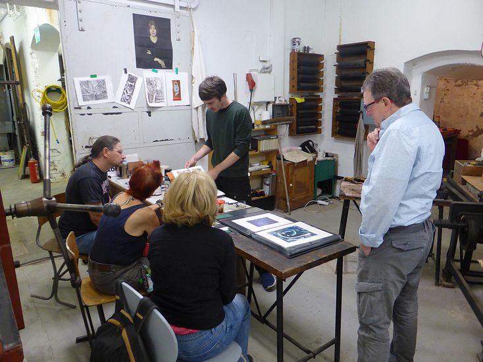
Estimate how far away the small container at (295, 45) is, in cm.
480.9
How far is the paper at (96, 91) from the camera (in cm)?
346.5
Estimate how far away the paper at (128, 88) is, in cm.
367.0
